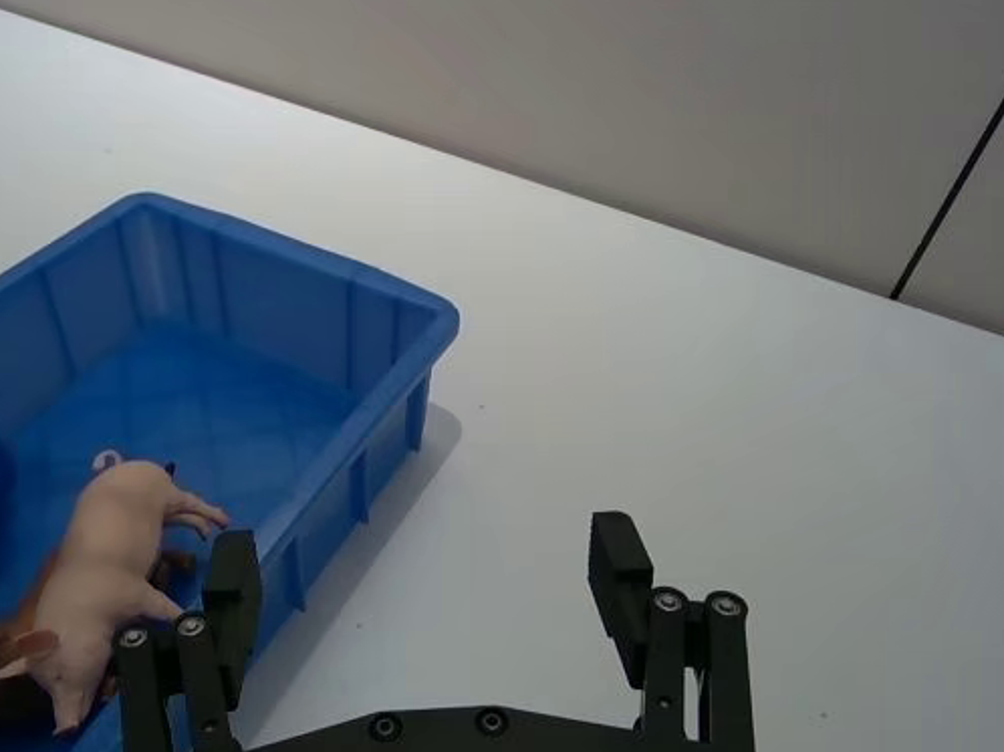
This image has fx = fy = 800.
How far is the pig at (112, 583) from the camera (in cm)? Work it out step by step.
Real span ≈ 8.4 cm
Endpoints: (53, 698), (172, 470)
Apparent span = √((172 − 53)² + (698 − 470)²) = 257 px
Distance from the camera = focal length × real span ÷ apparent span = 800 × 8.4 ÷ 257 = 26.1 cm
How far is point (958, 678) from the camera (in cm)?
29.7
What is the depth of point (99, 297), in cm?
38.0
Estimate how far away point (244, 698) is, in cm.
27.7
